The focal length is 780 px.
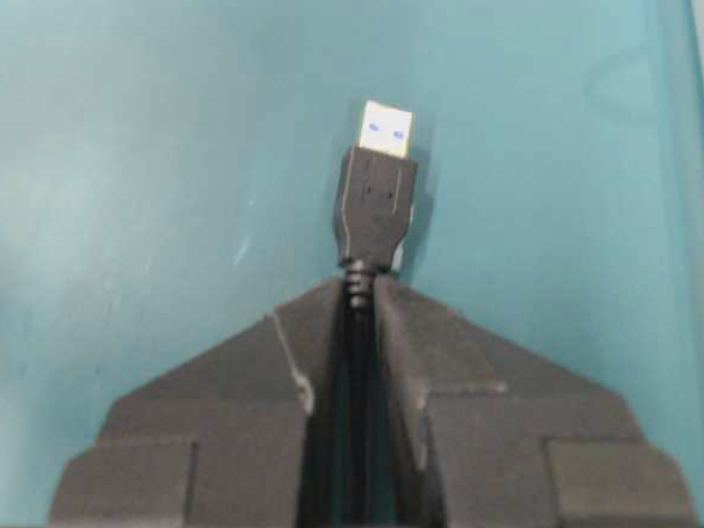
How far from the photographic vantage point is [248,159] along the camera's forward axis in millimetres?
162

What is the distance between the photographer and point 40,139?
0.519 feet

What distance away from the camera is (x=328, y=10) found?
17.6cm

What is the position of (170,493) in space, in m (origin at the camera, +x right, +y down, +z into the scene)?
(-0.018, 0.023, 0.077)

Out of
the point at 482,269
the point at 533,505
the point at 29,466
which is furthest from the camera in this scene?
the point at 482,269

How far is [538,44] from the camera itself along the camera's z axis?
180mm

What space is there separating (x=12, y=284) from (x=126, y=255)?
0.022m

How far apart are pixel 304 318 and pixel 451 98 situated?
7.2 cm

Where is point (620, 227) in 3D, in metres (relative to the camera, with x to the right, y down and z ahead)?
(0.057, -0.008, 0.166)

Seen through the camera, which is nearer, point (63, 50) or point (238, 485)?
point (238, 485)

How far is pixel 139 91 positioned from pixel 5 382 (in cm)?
6.5

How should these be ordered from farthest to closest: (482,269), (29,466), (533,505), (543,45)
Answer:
(543,45), (482,269), (29,466), (533,505)

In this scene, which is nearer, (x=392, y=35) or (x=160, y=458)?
(x=160, y=458)

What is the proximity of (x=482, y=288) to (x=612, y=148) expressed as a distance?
1.80 inches

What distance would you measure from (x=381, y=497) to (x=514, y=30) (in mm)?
109

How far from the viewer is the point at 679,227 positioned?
0.168m

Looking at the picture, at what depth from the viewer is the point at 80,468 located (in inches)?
3.07

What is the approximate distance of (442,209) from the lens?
6.40 inches

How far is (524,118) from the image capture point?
17.3cm

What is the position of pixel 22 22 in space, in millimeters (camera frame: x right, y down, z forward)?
(-71, -52, 167)

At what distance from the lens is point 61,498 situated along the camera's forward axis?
0.078 m

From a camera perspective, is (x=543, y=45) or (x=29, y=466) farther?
(x=543, y=45)
